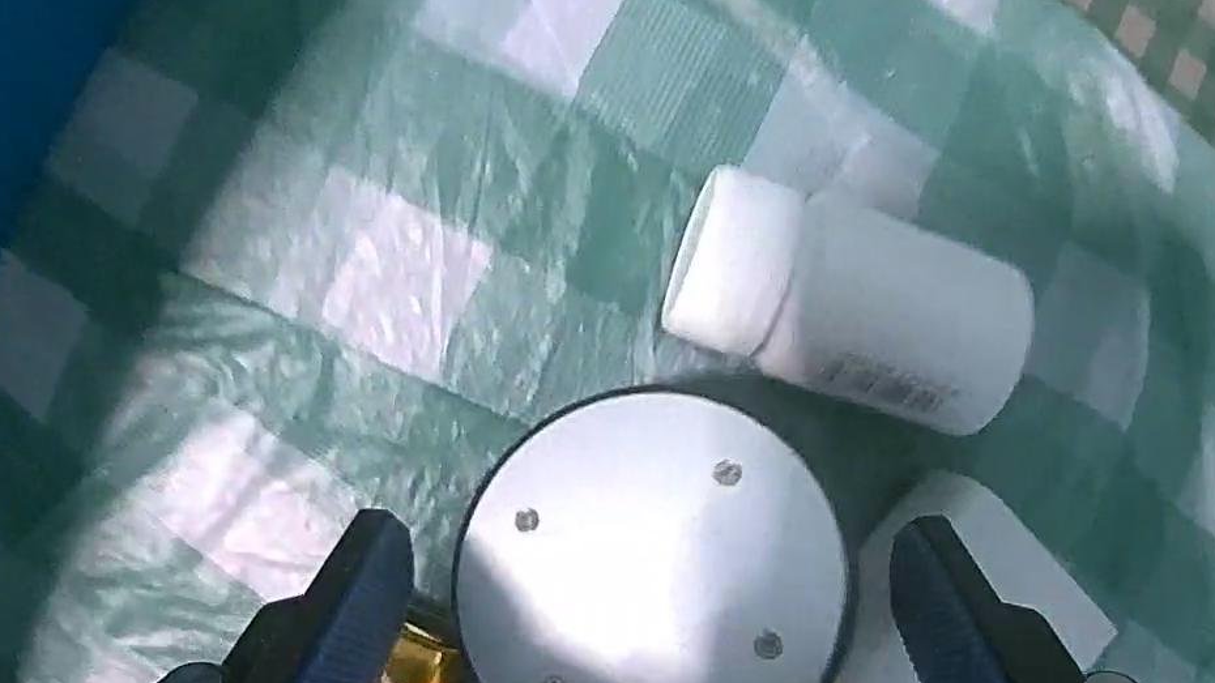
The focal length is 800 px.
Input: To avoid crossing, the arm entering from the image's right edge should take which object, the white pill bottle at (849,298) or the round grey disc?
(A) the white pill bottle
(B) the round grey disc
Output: A
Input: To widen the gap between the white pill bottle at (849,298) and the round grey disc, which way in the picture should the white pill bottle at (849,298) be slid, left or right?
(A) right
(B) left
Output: A
